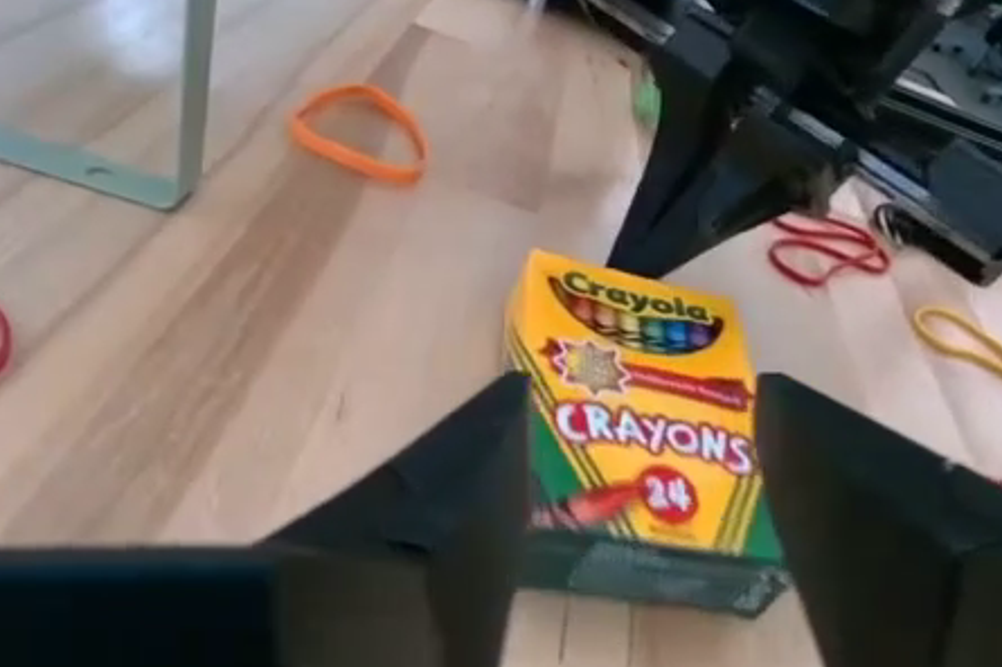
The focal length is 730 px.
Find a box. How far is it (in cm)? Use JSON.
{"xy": [654, 532], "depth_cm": 16.1}
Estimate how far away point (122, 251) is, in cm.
21.1
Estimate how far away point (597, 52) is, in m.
0.473
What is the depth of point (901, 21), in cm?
19.2
